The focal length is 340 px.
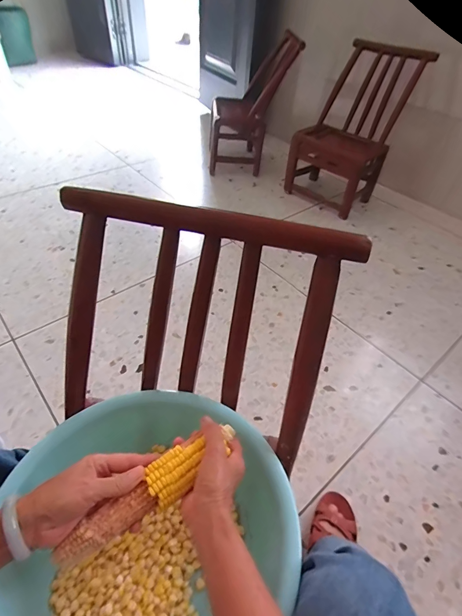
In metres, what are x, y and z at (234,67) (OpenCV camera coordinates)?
(0.019, -1.419, 1.975)

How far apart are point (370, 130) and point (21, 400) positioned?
1787mm

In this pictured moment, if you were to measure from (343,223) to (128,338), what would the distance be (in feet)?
3.754

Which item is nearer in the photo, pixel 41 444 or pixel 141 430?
pixel 41 444

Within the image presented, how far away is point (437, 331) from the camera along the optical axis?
3.780 ft

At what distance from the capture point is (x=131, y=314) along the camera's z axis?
1132 millimetres

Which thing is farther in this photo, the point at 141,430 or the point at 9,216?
the point at 9,216

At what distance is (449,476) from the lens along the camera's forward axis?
2.750 feet

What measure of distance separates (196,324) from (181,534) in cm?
29.3

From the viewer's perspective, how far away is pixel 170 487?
379mm

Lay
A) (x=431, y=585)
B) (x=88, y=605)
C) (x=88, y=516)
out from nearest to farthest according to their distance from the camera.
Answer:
(x=88, y=516)
(x=88, y=605)
(x=431, y=585)

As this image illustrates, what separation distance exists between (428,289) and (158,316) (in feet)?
3.847

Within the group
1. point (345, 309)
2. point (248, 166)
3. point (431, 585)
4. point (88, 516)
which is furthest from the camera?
point (248, 166)

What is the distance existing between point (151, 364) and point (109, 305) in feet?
2.314

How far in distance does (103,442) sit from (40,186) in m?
1.546

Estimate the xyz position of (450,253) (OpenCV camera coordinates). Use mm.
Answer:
(972, -242, 1483)

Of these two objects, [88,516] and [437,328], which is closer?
[88,516]

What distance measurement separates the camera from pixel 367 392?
98.1 cm

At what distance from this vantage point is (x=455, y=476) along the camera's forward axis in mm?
838

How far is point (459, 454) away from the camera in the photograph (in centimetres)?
87.1

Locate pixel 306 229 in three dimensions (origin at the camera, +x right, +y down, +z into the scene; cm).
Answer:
(9.0, -9.4, 40.1)

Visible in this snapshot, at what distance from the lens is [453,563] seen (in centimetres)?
71.2

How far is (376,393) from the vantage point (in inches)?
38.59
